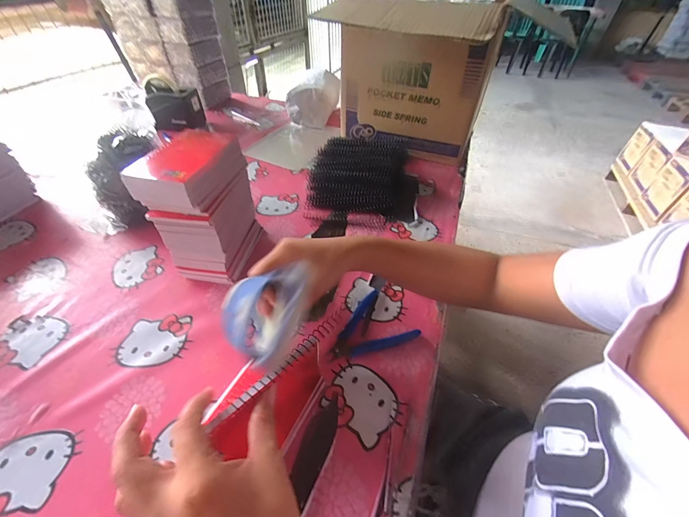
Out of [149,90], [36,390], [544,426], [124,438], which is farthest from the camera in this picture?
[149,90]

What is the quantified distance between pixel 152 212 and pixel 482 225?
1903 mm

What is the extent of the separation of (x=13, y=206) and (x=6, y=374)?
37.6 centimetres

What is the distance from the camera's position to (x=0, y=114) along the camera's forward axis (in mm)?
1190

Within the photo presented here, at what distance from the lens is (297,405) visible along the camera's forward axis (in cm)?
30.2

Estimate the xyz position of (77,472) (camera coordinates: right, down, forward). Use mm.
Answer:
(-256, 204, 285)

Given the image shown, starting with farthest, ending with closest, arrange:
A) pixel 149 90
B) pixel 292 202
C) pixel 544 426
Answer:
pixel 149 90 → pixel 292 202 → pixel 544 426

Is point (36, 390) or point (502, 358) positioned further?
point (502, 358)

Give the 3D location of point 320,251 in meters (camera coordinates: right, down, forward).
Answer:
(-0.025, -0.007, 0.310)

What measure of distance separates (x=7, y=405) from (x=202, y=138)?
1.225 ft

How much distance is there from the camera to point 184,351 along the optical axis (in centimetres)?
37.2

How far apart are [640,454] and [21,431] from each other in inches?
20.42

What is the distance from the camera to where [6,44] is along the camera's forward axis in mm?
1214

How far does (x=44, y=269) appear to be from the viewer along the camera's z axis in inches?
18.20

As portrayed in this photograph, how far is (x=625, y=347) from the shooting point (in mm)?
191

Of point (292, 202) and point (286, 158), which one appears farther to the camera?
point (286, 158)

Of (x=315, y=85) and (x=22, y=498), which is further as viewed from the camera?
(x=315, y=85)

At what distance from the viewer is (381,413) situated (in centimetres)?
32.2

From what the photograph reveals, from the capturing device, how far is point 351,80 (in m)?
0.67

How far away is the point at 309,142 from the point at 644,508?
33.92 inches

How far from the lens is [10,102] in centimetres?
122.2

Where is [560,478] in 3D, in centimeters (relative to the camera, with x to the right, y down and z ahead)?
(13.9, 14.2, 19.3)

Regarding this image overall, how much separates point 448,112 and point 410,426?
604 mm
